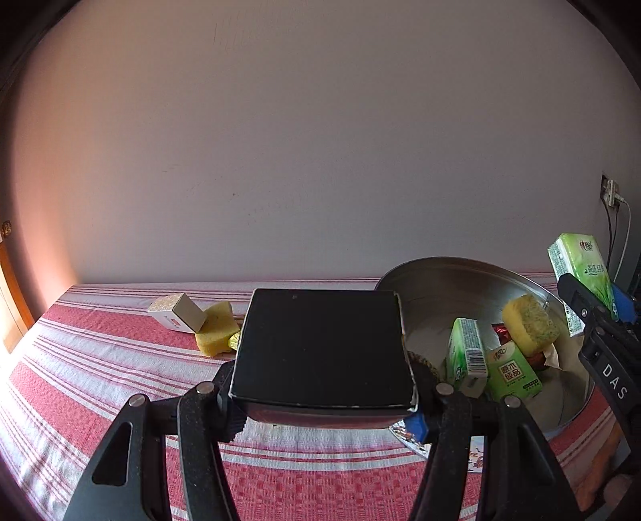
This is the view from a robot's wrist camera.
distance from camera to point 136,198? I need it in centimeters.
30.6 cm
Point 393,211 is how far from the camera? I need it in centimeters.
33.3 cm
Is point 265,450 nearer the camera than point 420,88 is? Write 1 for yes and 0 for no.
1
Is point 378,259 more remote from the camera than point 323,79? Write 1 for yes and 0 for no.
1
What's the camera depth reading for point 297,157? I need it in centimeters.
29.3 cm
